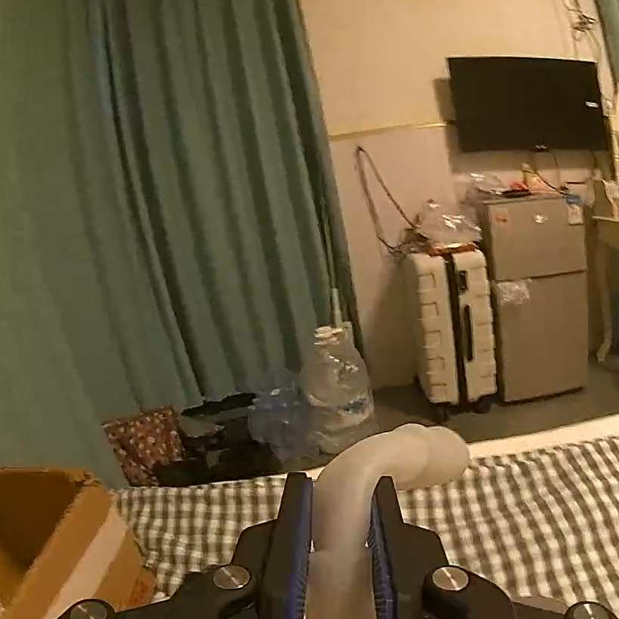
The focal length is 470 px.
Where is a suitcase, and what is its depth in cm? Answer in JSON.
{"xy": [450, 288], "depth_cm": 159.4}
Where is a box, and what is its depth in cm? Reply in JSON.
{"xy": [34, 537], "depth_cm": 40.9}
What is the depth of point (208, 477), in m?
1.548
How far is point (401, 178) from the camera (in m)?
1.841
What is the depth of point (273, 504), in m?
0.478
